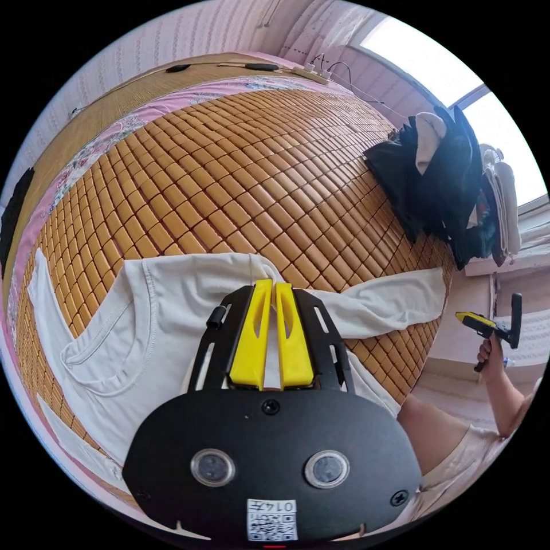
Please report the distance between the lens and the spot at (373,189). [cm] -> 38.4cm.
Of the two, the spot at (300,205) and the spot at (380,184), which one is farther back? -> The spot at (380,184).
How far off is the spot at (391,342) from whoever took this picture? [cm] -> 32.3cm.
